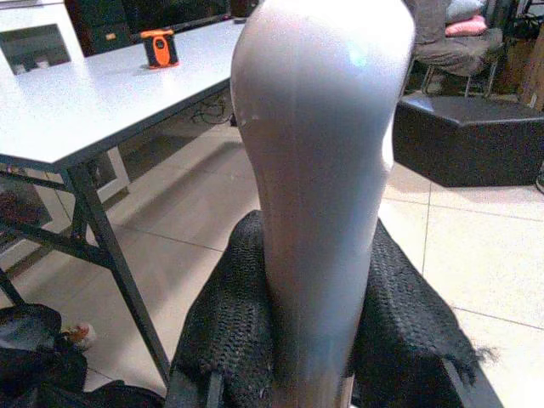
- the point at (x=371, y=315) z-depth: 64 mm
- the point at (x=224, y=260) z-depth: 72 mm
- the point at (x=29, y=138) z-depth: 494 mm
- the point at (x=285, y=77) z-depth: 61 mm
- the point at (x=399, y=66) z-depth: 65 mm
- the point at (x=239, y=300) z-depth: 63 mm
